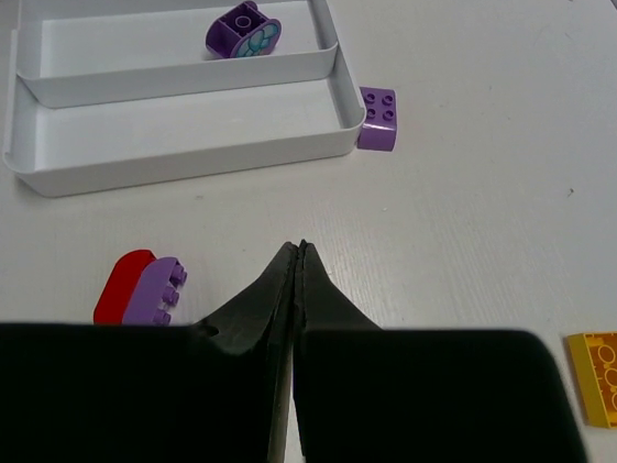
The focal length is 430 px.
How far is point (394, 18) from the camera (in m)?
0.450
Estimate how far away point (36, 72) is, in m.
0.366
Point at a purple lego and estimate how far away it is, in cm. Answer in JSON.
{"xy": [244, 33], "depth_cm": 37.0}
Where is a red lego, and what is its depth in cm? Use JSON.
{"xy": [110, 309], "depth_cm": 27.8}
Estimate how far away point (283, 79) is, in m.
0.394
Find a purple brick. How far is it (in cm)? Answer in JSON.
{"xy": [164, 275], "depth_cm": 29.2}
